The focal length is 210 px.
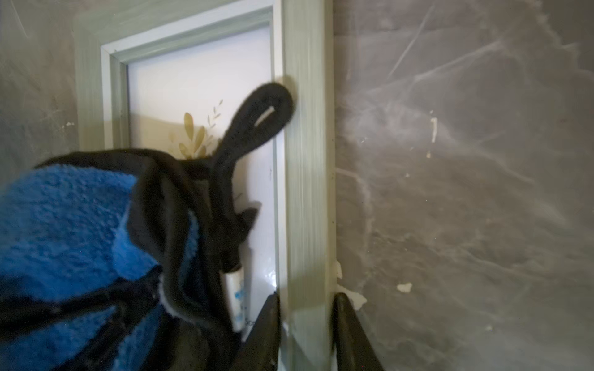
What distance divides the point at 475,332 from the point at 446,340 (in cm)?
1.1

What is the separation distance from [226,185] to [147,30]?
0.094 meters

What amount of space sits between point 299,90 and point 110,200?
0.273 feet

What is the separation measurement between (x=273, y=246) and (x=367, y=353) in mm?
54

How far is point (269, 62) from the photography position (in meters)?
0.097

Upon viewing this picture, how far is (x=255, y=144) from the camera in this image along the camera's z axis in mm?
86

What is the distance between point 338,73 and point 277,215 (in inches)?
2.56

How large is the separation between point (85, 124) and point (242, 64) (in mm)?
112

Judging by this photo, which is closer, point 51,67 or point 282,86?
point 282,86

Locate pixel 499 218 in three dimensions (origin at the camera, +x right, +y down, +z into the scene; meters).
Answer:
(0.075, 0.011, 0.077)

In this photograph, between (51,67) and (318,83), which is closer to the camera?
(318,83)

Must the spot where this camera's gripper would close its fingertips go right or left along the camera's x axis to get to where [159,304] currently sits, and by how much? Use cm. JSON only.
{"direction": "left", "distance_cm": 5.4}

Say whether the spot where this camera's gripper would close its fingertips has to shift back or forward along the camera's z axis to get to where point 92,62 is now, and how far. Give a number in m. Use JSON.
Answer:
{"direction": "forward", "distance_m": 0.032}

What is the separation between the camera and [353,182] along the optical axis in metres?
0.092

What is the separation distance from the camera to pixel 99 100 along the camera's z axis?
0.415ft

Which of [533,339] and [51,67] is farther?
[51,67]

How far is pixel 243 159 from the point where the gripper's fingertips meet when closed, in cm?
6.9

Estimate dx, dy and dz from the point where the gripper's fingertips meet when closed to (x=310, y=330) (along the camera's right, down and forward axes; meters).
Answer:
(0.004, 0.003, -0.012)

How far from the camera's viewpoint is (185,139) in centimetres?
11.5

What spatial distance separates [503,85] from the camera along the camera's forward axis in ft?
0.245

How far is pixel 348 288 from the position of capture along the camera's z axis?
0.310 feet

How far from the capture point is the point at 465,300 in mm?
81

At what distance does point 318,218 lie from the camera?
84 millimetres

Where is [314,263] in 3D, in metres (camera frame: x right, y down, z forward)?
(0.006, 0.029, 0.083)

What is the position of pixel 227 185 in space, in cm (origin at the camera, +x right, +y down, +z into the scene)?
(-3.1, 0.0, 9.2)
